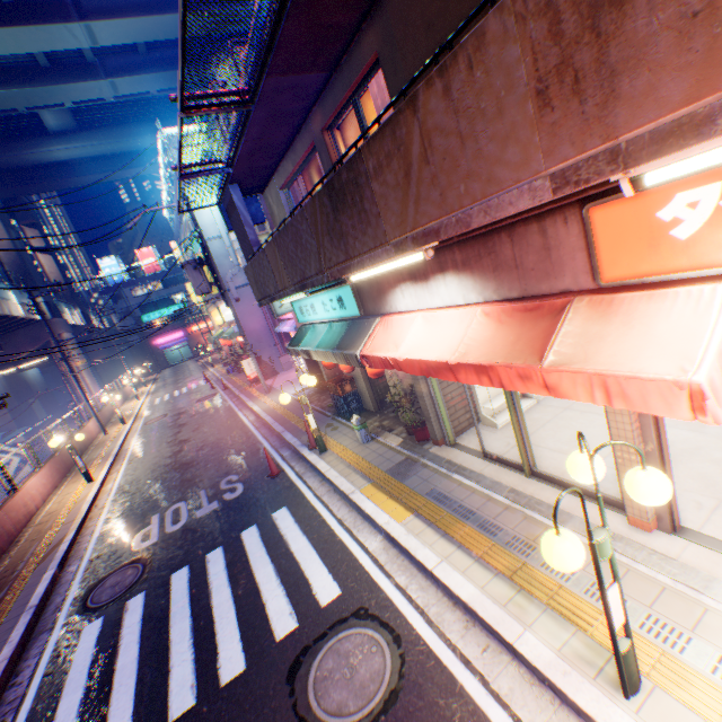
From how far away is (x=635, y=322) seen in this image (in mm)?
3092

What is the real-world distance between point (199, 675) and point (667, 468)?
6.58m

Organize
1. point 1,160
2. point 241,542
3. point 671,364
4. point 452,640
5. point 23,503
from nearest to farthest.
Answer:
point 671,364
point 452,640
point 241,542
point 23,503
point 1,160

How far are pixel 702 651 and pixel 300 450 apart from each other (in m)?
8.62

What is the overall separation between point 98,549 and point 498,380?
35.4ft

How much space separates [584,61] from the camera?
2.01m

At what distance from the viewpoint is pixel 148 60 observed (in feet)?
89.0

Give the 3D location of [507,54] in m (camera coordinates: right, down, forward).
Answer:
(0.95, -1.98, 2.34)

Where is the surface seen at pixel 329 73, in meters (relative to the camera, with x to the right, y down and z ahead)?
(-0.51, -4.68, 5.88)

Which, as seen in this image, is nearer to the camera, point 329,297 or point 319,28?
point 319,28

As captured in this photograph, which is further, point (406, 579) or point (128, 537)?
point (128, 537)

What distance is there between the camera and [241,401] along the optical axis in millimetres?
19812

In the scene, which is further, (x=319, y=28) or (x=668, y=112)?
(x=319, y=28)

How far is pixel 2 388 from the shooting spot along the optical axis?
39.0 meters

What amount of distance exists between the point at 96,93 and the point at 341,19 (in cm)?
3366

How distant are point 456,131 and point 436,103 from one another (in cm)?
31

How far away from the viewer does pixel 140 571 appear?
7742 millimetres

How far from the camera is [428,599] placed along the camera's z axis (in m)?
4.86

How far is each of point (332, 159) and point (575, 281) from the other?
5343 mm

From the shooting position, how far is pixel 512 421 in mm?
5930

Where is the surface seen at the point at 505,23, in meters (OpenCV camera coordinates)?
(0.91, -2.13, 2.27)

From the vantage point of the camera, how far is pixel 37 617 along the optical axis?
7293 mm

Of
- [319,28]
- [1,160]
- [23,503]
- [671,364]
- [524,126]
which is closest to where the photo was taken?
[524,126]
